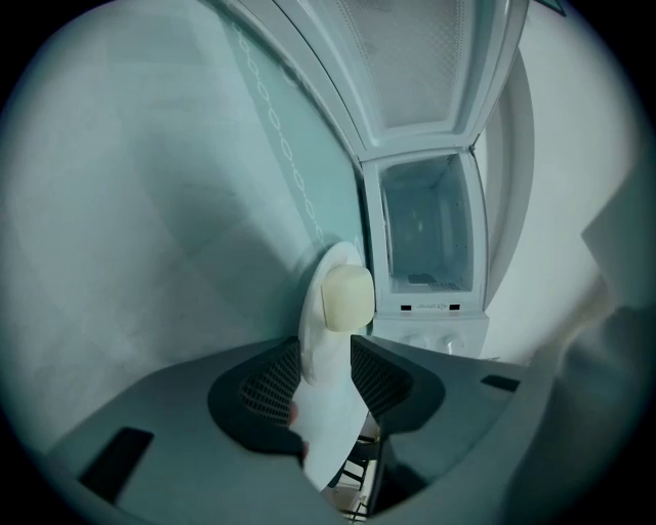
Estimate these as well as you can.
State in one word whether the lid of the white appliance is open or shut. Open
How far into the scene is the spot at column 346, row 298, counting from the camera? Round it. I'd say 0.14 m.
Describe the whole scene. A wide-angle view from a gripper with dark, ridged fingers shows a pale item lying by a white, rounded surface. Beyond it is a white appliance with its lid raised, beside a pale tiled wall with a chain-like pattern. The picture has a bluish-green tint and dark corners.
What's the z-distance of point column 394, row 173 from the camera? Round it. Looks like 0.36 m.
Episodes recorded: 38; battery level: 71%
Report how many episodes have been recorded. 38 episodes
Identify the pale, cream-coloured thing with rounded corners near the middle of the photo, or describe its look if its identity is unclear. It is a smooth, cream-coloured block with rounded corners, possibly a piece of food or a bar of soap.
